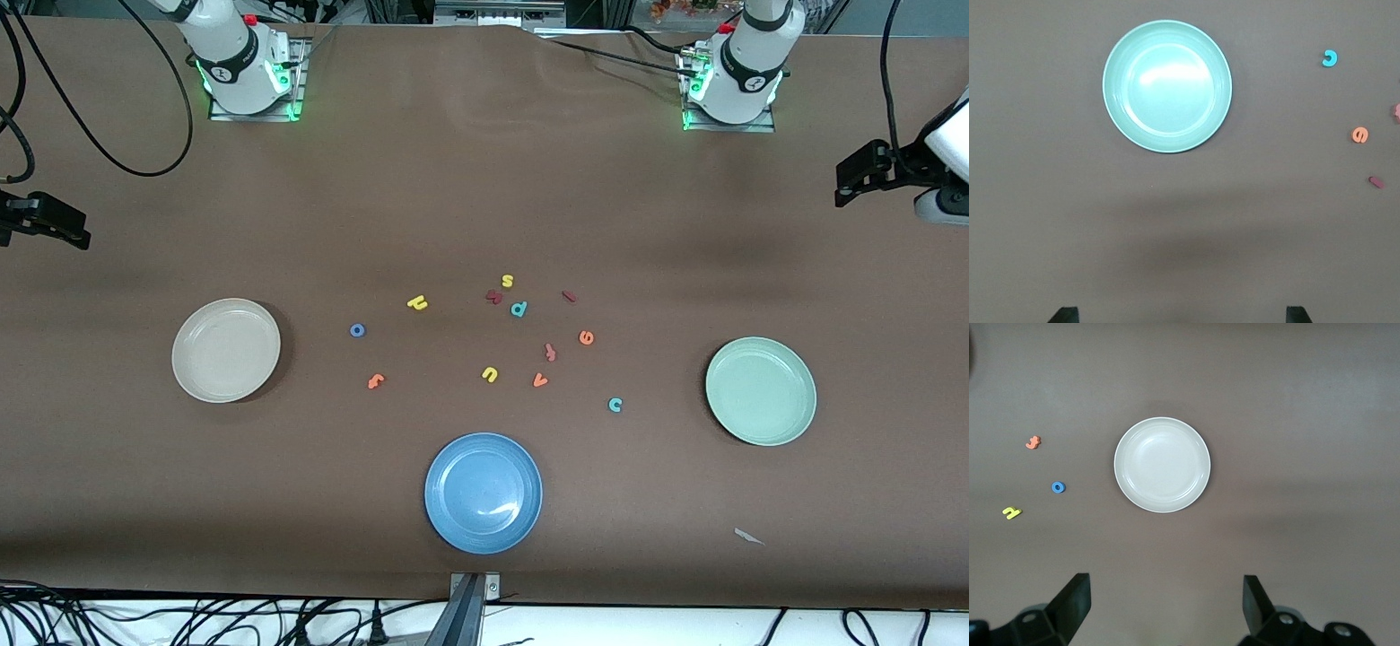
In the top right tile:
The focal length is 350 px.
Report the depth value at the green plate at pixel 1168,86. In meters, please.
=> 0.562 meters.
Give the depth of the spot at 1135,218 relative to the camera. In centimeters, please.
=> 60.0 centimeters.
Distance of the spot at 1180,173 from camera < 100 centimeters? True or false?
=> True.
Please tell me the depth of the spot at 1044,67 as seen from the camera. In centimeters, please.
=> 57.2 centimeters.
